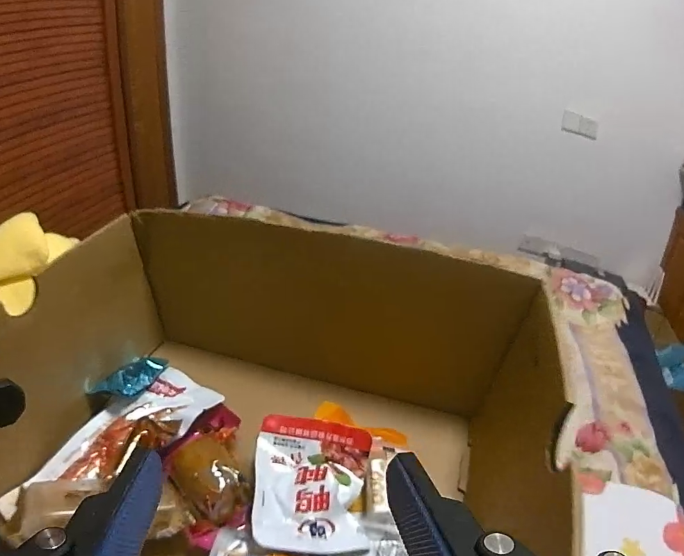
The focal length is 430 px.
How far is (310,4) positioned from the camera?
1626mm

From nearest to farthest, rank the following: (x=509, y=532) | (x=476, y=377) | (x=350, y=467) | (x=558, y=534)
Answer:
(x=558, y=534) → (x=509, y=532) → (x=350, y=467) → (x=476, y=377)

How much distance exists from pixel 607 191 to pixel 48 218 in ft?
6.82

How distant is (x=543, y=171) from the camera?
171.8 cm

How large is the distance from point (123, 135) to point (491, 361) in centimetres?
113.6

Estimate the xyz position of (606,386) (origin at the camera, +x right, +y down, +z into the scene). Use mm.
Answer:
(577, 201, 771)

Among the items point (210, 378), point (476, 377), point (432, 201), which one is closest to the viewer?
point (476, 377)

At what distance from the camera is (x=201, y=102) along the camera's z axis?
1970 millimetres

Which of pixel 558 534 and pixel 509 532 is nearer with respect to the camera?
pixel 558 534

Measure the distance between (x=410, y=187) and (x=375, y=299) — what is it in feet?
5.69

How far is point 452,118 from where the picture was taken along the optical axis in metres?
1.73

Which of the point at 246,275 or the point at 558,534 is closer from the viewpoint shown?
the point at 558,534

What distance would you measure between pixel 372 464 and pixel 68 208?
1.02 m

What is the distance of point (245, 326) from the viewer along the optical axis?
1.057ft

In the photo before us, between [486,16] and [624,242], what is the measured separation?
116.3cm

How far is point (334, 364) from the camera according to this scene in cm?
31.4

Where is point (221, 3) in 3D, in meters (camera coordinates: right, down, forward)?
(-0.501, -1.344, 1.691)

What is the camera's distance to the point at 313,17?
5.427 ft

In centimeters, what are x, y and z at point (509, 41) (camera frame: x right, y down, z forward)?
(72.5, -100.0, 149.9)

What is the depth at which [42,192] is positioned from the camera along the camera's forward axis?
0.81 m

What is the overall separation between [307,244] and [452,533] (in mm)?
221

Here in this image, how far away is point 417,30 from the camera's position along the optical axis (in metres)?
1.58
